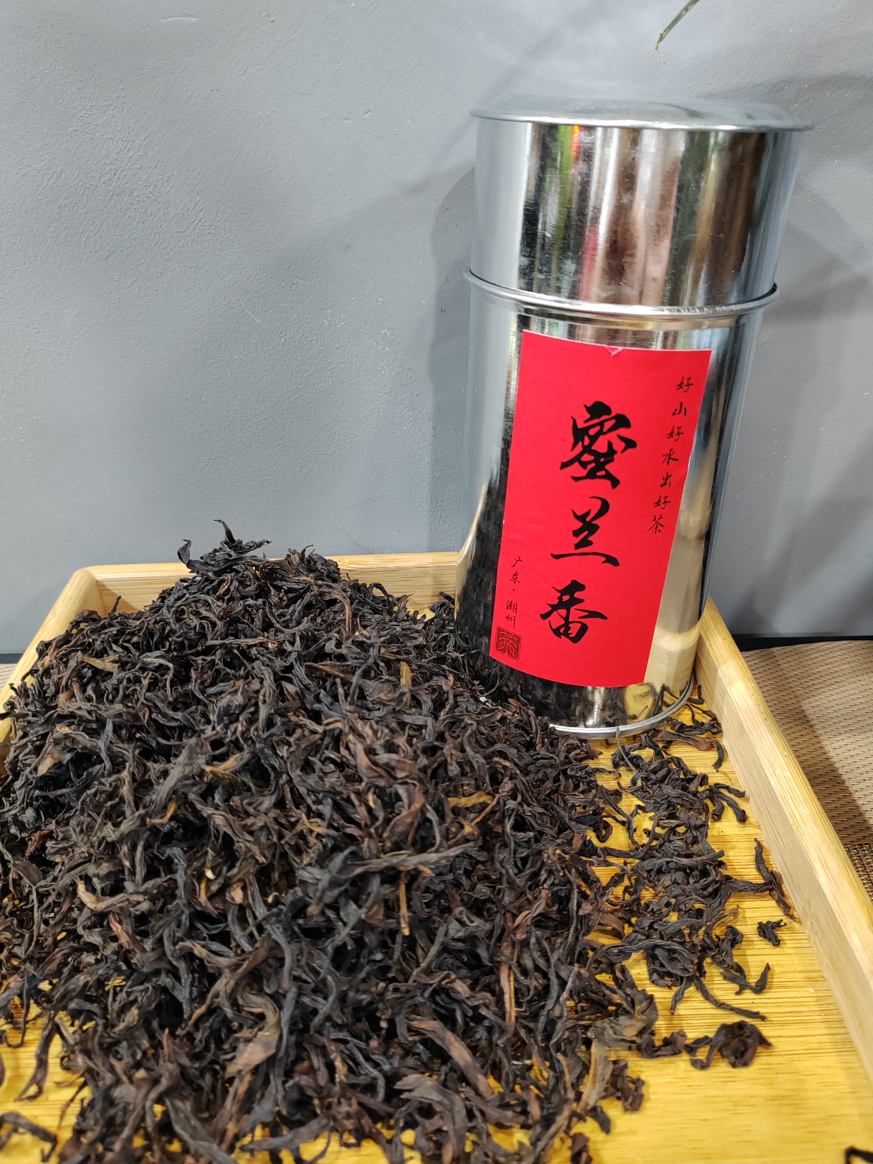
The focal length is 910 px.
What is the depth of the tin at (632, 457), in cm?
32.6
